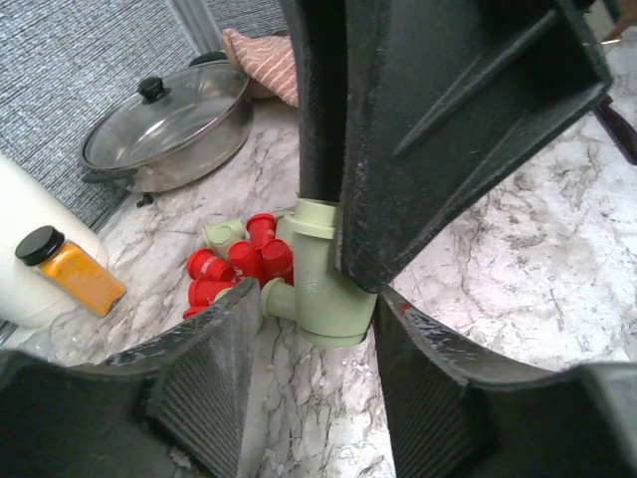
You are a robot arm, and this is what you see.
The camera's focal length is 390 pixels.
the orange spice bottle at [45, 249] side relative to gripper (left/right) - left
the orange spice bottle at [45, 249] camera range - 37.0 centimeters
